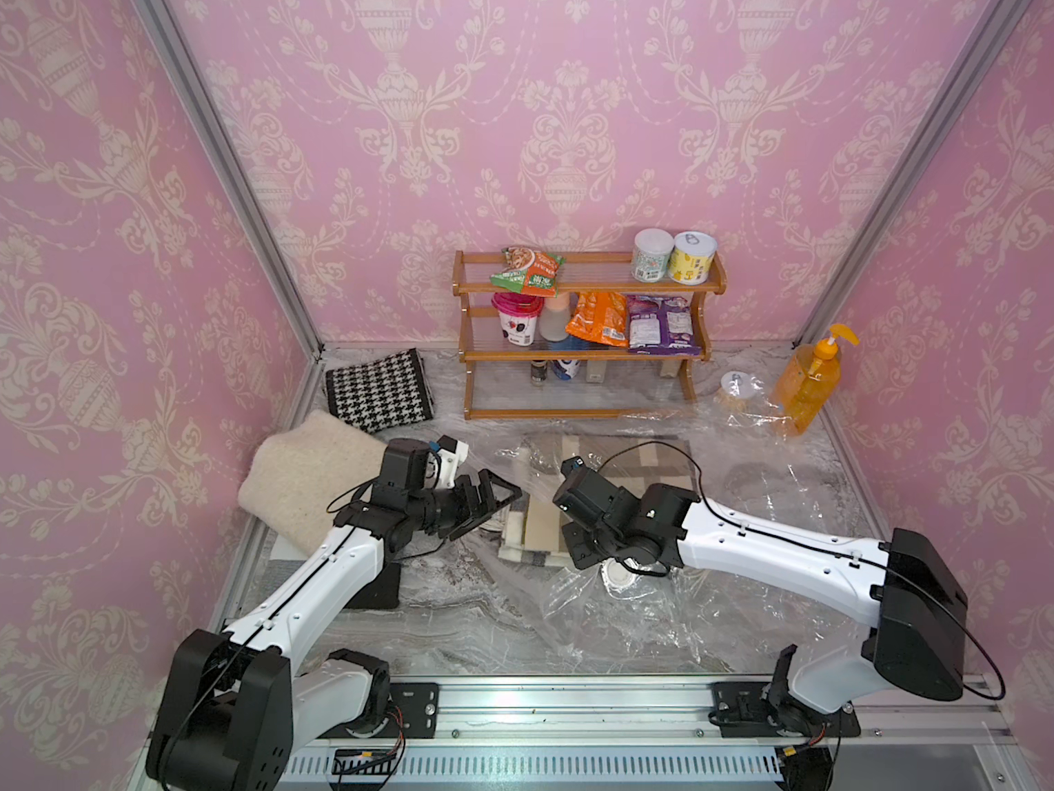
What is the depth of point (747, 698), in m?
0.754
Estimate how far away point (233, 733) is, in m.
0.403
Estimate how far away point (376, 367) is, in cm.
113.2
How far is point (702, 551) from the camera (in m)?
0.522
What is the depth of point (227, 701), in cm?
46.1
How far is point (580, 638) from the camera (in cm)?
82.5
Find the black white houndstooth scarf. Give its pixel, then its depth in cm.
(388, 392), 108.6 cm
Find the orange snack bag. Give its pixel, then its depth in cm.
(598, 316), 102.2 cm
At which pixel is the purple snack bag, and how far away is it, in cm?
(660, 324), 101.5 cm
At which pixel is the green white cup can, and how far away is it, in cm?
(651, 265), 89.9 cm
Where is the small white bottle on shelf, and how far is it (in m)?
(555, 312), 0.980 m
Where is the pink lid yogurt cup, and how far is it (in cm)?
(518, 314), 96.6 cm
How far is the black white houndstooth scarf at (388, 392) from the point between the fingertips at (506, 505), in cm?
41.8
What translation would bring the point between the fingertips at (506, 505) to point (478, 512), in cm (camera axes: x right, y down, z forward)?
-3.4, -1.2, -9.4
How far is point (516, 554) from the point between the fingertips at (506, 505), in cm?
12.0
